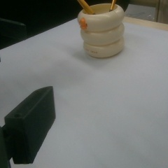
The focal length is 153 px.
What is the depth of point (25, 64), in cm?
38.4
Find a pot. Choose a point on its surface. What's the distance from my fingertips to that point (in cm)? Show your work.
Where the fingertips would meet: pixel (109, 92), depth ≈ 11.2 cm
Pot: pixel (101, 29), depth ≈ 31.1 cm
Ahead = object depth - fingertip depth = 31.1 - 11.2 = 19.9 cm
Right of the fingertips ≈ -0.1 cm
Down from the fingertips ≈ -11.8 cm
Total distance = √(ahead² + right² + down²) = √(19.9² + (-0.1)² + (-11.8)²) = 23.1 cm
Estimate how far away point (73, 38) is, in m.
0.469
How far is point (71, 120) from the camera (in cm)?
23.7
